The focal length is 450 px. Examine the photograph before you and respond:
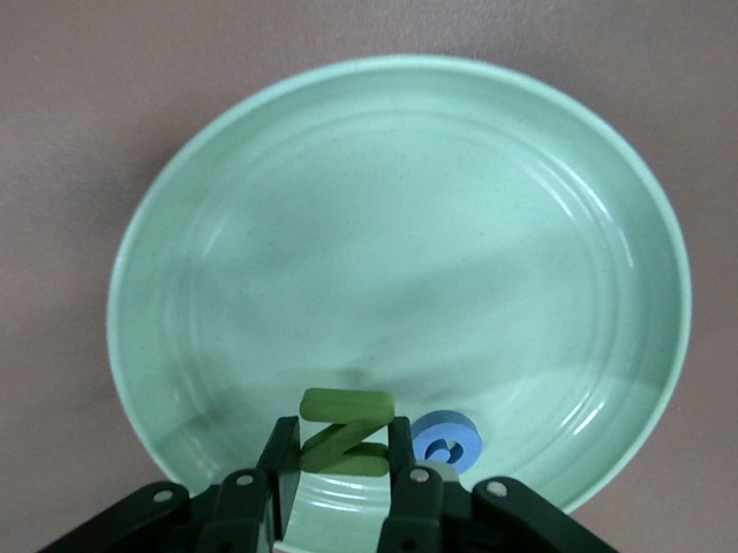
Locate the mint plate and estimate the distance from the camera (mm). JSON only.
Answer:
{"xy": [231, 186], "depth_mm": 148}

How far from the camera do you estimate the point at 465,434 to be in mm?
187

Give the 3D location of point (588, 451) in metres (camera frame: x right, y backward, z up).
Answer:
(0.089, -0.181, -0.071)

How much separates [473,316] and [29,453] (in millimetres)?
202

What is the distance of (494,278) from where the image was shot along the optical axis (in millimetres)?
168

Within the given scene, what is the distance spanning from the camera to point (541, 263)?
0.542 ft

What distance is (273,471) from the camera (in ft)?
0.403

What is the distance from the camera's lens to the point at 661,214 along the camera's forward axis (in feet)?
0.445

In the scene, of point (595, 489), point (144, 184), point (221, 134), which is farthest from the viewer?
point (595, 489)

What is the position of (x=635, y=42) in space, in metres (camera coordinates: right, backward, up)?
(0.085, -0.142, 0.076)

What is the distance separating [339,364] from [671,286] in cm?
12.2

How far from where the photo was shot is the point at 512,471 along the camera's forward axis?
0.645 ft

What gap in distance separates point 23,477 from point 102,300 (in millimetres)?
103

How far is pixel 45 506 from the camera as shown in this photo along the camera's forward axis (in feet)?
0.678

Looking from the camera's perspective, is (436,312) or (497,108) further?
(436,312)

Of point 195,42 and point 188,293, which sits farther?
point 188,293

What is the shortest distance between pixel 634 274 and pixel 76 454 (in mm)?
241

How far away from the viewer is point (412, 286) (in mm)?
169
